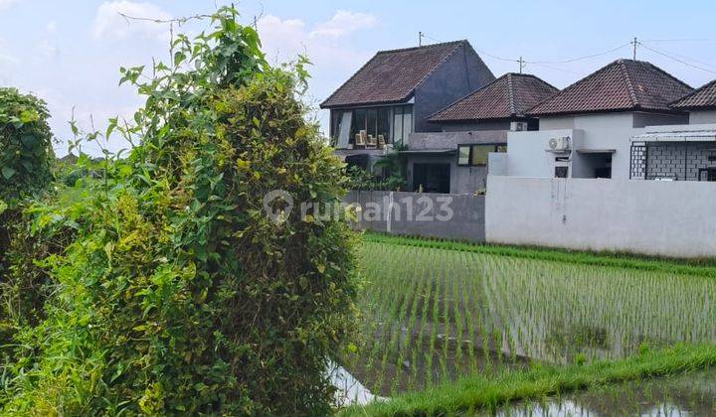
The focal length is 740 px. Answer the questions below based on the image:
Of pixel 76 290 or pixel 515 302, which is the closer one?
pixel 76 290

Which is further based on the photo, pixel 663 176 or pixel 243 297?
pixel 663 176

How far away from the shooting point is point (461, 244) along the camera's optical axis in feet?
54.2

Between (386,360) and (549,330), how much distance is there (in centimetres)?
226

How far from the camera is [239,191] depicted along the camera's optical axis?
10.5 ft

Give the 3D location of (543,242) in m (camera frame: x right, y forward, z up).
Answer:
(3.89, 15.46, -0.72)

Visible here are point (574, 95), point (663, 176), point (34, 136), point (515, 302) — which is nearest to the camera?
point (34, 136)

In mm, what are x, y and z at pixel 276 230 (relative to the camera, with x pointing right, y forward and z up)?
(-358, 3258, -99)

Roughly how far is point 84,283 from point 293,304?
931 millimetres

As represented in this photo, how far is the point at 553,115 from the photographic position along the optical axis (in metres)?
24.0

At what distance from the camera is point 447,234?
17.6 meters

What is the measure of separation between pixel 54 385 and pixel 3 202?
80.3 inches

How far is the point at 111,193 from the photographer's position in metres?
3.46

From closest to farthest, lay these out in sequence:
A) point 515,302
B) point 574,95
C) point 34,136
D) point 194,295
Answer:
point 194,295 → point 34,136 → point 515,302 → point 574,95

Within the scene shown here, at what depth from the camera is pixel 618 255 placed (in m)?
14.1

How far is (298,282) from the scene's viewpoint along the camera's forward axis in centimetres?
336

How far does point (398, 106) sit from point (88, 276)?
2691 cm

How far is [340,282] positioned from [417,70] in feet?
90.5

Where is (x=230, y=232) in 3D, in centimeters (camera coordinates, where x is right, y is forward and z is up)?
(-55, 318, -11)

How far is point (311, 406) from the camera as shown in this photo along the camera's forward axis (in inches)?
138

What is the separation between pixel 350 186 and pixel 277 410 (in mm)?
1454

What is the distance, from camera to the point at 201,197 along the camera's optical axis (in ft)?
10.4

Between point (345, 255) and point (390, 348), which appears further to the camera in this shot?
point (390, 348)
